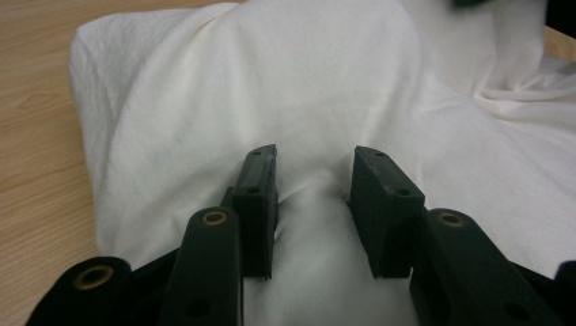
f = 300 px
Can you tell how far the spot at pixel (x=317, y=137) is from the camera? 13.1 cm
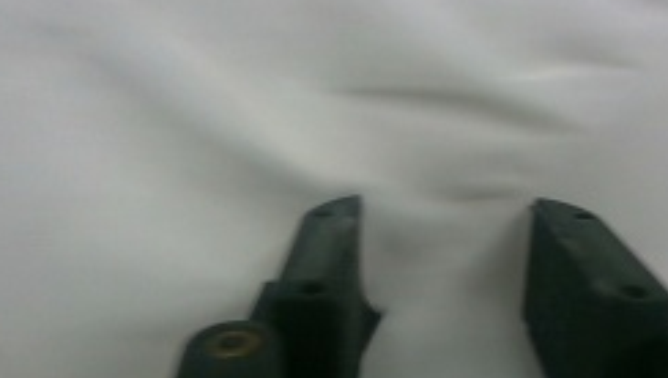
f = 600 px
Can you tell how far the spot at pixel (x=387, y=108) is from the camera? 14.1 cm
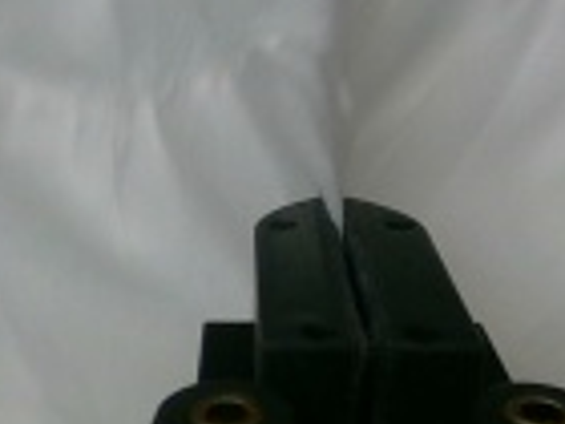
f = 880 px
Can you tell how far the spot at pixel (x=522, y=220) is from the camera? 18.6 cm
